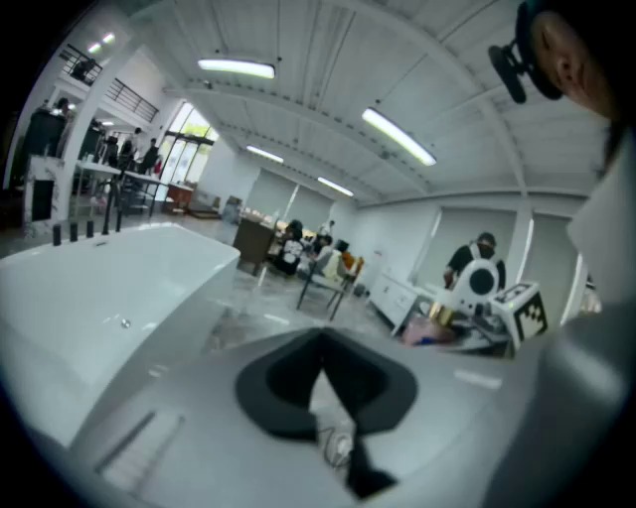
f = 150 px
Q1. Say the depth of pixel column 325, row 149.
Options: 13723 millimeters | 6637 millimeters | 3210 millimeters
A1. 3210 millimeters

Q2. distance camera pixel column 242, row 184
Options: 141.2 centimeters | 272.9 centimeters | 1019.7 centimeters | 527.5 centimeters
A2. 527.5 centimeters

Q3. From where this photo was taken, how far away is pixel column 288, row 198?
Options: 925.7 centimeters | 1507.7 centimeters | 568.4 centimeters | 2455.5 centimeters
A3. 568.4 centimeters

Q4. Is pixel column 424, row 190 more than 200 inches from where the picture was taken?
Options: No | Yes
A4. No

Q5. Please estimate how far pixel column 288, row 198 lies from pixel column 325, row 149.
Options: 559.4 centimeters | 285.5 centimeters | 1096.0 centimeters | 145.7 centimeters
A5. 285.5 centimeters

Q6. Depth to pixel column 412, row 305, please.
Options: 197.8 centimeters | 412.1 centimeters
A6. 197.8 centimeters

